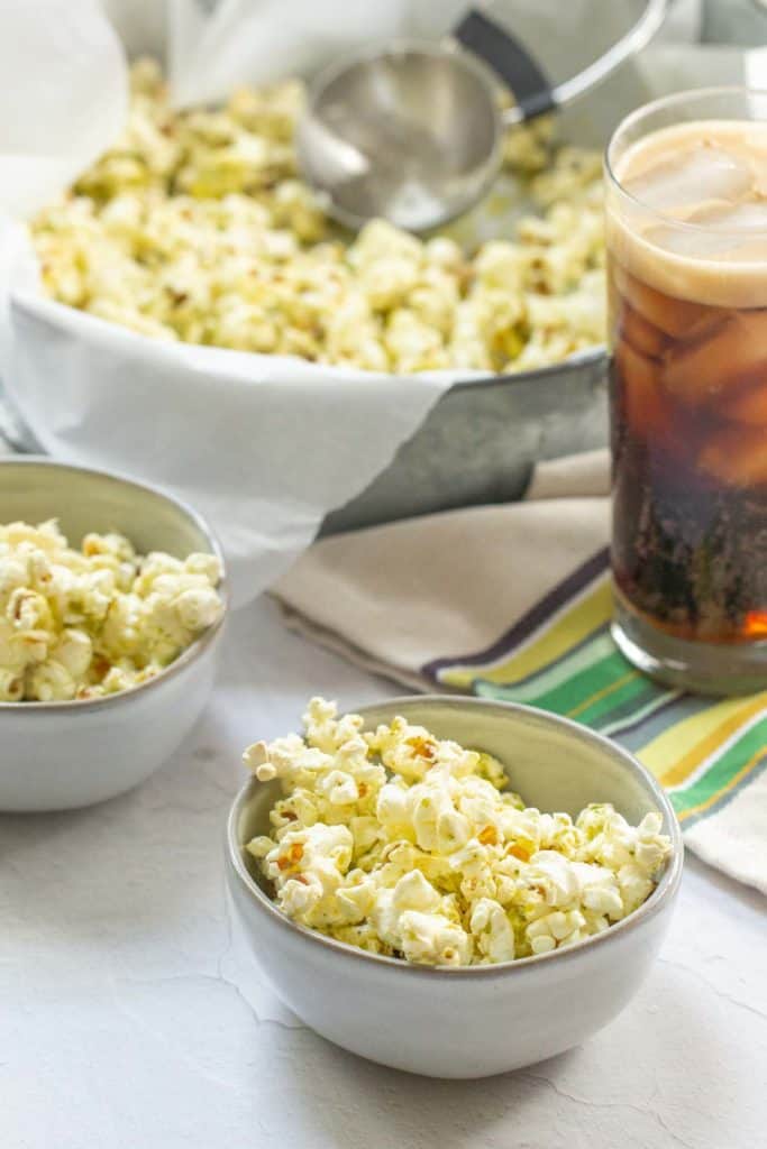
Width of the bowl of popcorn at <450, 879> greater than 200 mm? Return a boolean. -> false
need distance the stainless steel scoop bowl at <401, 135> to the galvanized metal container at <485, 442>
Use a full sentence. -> Taking depth into account, the stainless steel scoop bowl at <401, 135> and the galvanized metal container at <485, 442> are 238 mm apart.
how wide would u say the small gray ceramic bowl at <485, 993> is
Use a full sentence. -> The physical width of the small gray ceramic bowl at <485, 993> comes out to 112 mm.
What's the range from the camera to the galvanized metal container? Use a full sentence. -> The galvanized metal container sits 903 mm from the camera.
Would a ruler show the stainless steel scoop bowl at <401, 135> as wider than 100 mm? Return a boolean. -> false
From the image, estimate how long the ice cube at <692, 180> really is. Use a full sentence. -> The object referred to as the ice cube at <692, 180> is roughly 39 mm long.
